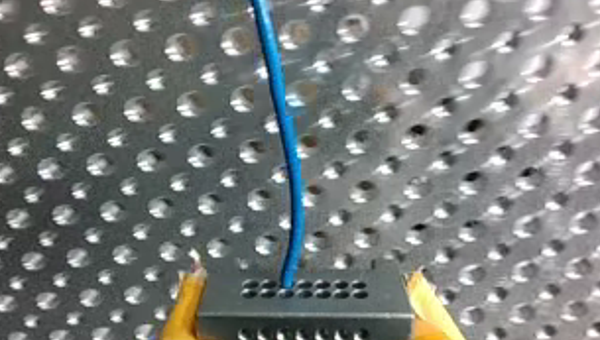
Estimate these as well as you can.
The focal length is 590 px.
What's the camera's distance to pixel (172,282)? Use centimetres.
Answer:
Approximately 25 cm.
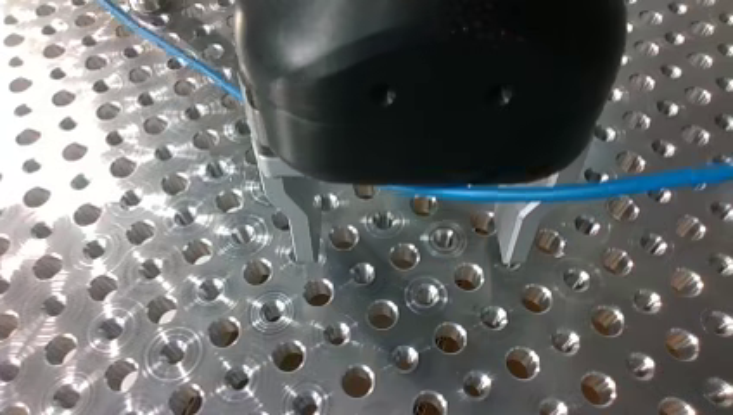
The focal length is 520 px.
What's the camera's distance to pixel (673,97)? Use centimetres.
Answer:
Approximately 19 cm.
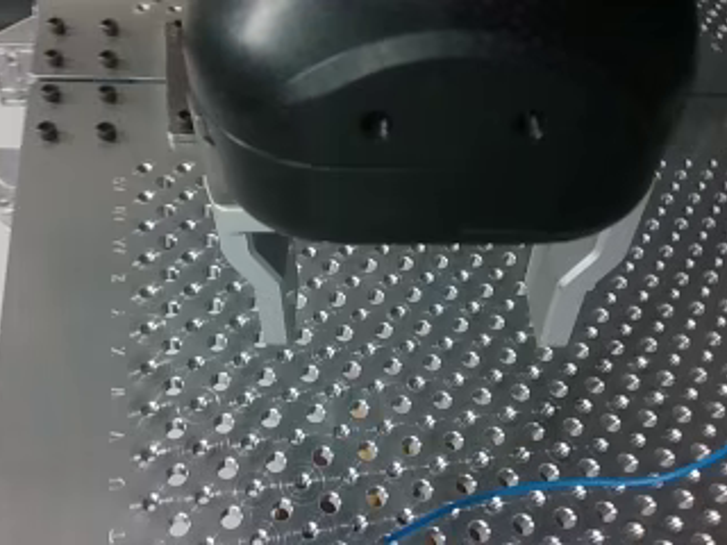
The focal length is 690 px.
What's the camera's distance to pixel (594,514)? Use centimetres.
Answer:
Approximately 30 cm.
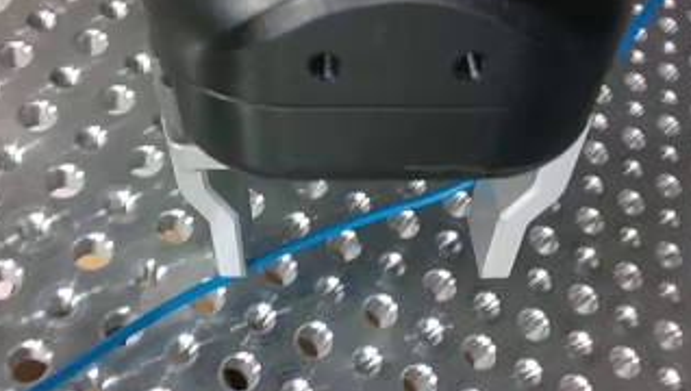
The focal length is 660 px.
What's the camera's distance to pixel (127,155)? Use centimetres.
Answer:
Approximately 17 cm.
